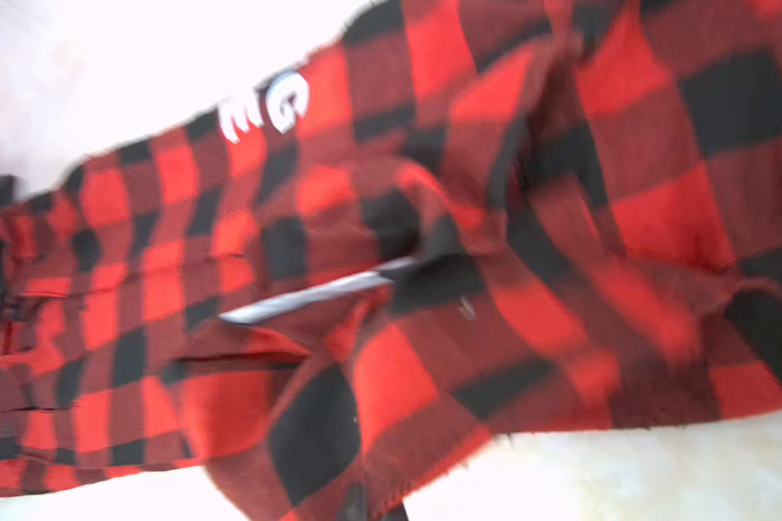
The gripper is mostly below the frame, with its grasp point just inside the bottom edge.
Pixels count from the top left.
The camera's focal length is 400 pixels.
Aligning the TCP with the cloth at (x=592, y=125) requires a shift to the right.
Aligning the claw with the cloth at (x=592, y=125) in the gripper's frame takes 0.104 meters to the right and 0.063 meters up.
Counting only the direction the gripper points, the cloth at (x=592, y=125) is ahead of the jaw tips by 0.129 meters.
